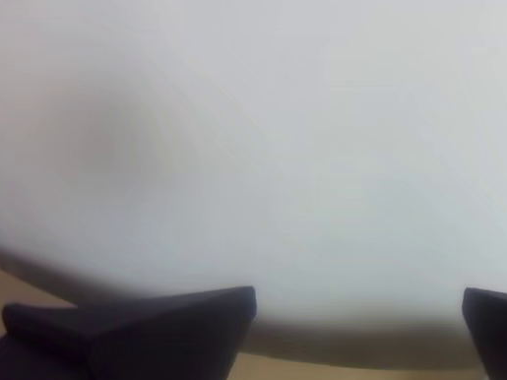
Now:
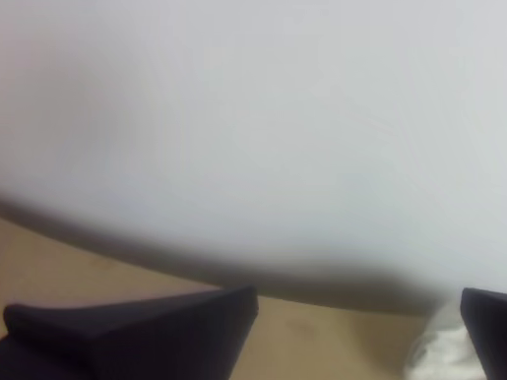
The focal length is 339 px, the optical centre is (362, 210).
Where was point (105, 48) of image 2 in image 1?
[114, 117]
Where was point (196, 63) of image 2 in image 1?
[211, 127]
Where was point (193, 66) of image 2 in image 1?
[208, 130]
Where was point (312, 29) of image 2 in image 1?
[331, 78]
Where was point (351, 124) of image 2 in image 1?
[388, 177]
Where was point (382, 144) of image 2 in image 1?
[423, 194]
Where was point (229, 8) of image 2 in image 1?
[237, 64]
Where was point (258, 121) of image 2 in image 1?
[286, 183]
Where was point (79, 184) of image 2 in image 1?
[110, 252]
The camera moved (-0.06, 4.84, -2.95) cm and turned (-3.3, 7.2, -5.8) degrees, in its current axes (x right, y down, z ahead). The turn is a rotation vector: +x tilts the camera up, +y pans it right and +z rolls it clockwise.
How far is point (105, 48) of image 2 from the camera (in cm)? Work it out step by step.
In image 1: (114, 117)
Lens distortion: too large to triangulate
Estimated depth ≈ 33.5 cm
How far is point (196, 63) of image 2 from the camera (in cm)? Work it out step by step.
In image 1: (211, 127)
Lens distortion: too large to triangulate
Estimated depth ≈ 36.4 cm
